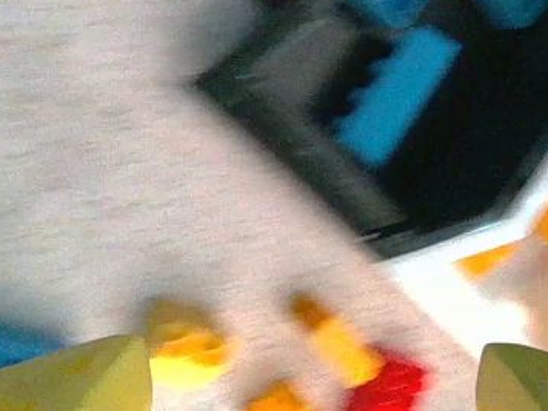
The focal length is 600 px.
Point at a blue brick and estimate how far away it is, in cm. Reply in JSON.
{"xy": [394, 91], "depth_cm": 26.2}
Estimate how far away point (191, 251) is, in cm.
26.9
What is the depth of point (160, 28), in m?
0.25
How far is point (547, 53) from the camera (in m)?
0.28
